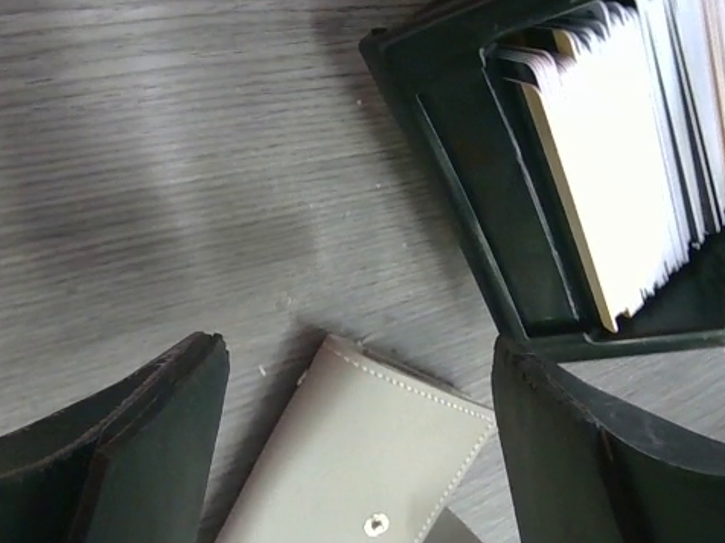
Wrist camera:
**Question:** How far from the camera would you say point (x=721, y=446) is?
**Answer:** Roughly 3.0 in

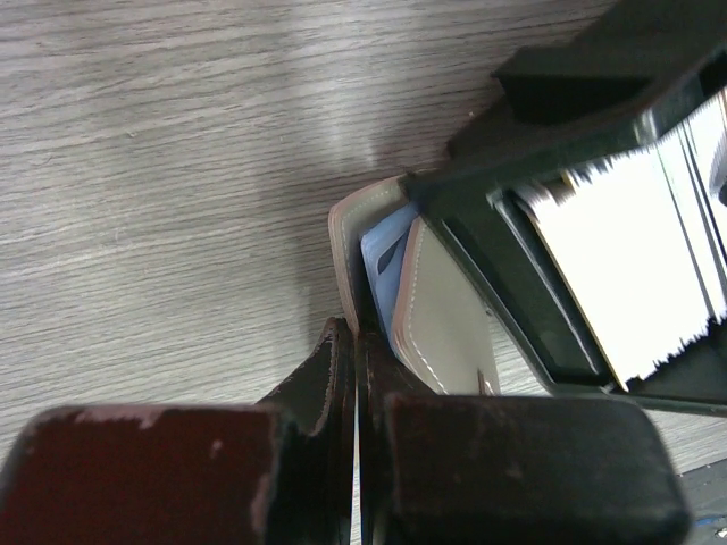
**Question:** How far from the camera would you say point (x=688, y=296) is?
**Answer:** Roughly 5.4 in

